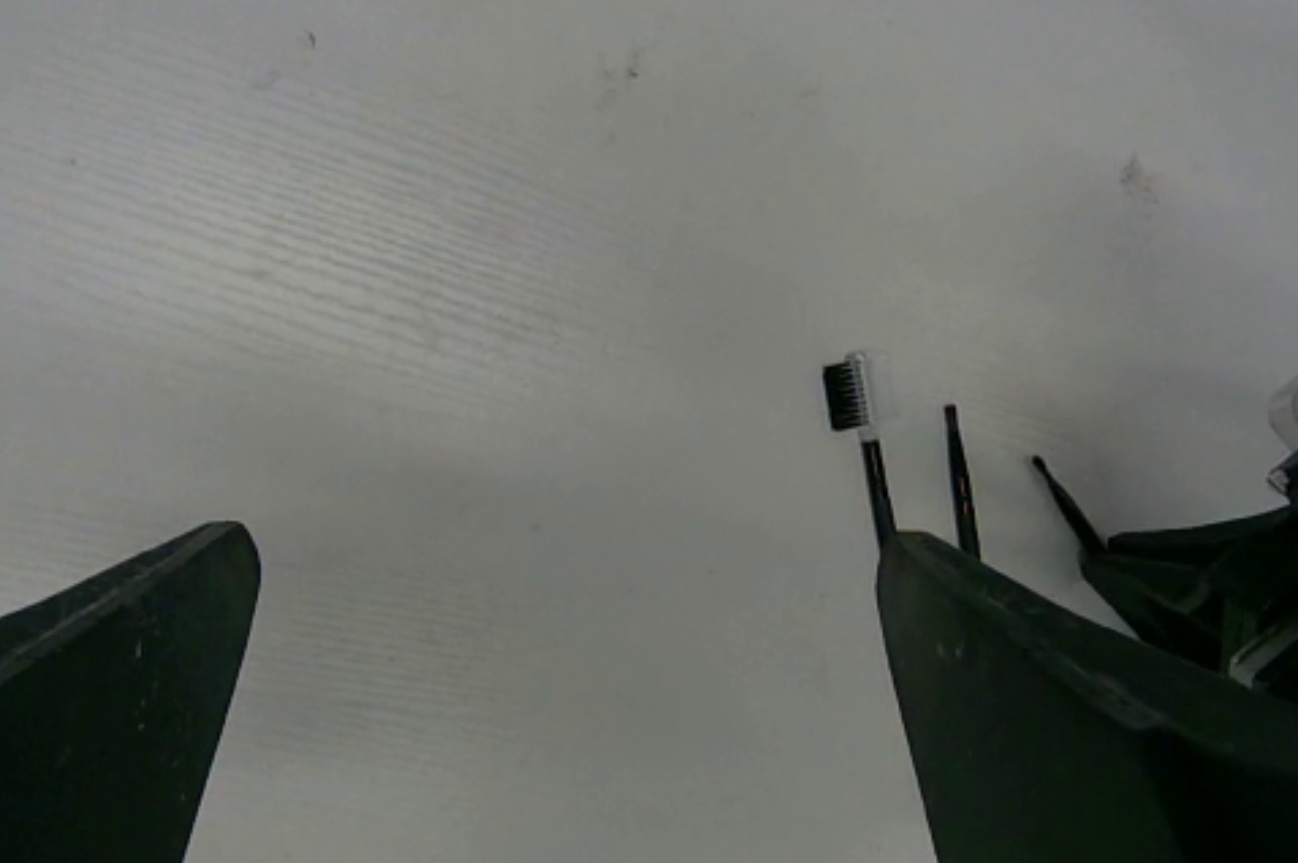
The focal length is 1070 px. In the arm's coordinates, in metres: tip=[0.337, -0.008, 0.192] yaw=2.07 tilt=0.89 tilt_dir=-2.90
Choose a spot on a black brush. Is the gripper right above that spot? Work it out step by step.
Black brush: pixel (848, 381)
Where the gripper would land: (412, 463)
Error right in the picture ≈ 0.141 m
Error up in the picture ≈ 0.025 m
Picture right, in the arm's axes = (cos(yaw), sin(yaw)) = (cos(2.07), sin(2.07)) = (-0.479, 0.878)
Picture up, in the arm's axes = (-sin(yaw), cos(yaw)) = (-0.878, -0.479)
Move = error right · picture right + error up · picture up = 0.141 · (-0.479, 0.878) + 0.025 · (-0.878, -0.479) = (-0.089, 0.112) m
New position = tip + move = (0.337, -0.008) + (-0.089, 0.112) = (0.248, 0.104) m
Distance to move = √((-0.089)² + 0.112²) = 0.143 m
Lined up (within 0.02 m)? 0.143 ≥ 0.02, so no
